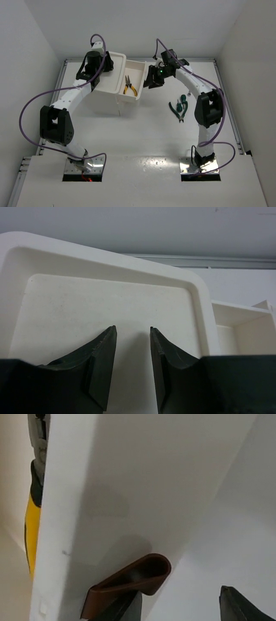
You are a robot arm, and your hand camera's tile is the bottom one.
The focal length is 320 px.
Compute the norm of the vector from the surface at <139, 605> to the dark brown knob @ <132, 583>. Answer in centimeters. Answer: It comes to 1.1 centimeters.
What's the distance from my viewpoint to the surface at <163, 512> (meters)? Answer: Estimated at 0.130 meters.
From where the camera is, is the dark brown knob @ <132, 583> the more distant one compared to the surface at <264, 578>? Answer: No
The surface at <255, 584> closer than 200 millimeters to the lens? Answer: No
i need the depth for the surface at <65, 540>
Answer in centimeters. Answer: It's roughly 11.1 centimeters from the lens.
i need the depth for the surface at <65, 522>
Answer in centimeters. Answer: Close to 10.9 centimeters.
